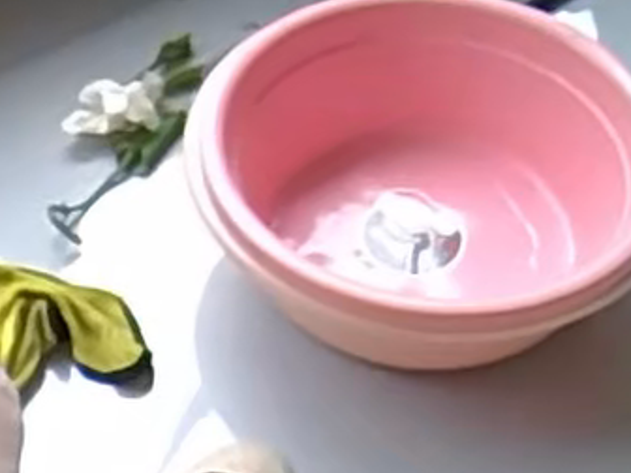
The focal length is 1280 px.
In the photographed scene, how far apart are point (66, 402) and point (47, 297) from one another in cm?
10.7

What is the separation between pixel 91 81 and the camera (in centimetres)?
104.0

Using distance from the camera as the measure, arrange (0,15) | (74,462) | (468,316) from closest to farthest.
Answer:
(468,316), (74,462), (0,15)

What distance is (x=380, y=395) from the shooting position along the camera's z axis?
0.988m

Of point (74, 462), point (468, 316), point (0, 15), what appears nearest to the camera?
point (468, 316)

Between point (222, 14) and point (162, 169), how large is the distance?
0.231 m

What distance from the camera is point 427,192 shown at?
1.008 metres

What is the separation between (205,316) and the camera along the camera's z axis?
0.996 meters

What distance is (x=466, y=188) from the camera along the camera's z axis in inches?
39.38

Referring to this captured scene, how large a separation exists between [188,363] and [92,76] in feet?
0.827

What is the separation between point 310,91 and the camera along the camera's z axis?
98.3cm

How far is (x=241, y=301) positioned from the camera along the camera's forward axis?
1.005 metres

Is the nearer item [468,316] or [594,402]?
[468,316]

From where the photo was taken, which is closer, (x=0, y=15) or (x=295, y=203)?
(x=295, y=203)

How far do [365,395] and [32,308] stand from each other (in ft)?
0.887

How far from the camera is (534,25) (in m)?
0.960

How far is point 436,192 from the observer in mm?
1007

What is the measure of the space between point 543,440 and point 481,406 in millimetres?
54

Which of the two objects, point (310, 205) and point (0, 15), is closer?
point (310, 205)

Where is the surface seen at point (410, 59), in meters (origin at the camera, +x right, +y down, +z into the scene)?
(0.071, -0.133, 0.981)

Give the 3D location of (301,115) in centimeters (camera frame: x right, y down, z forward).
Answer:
(-1.1, -9.2, 98.8)

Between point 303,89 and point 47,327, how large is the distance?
0.886 feet

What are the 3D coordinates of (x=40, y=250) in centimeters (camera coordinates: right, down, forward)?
(-20.9, 1.0, 96.6)
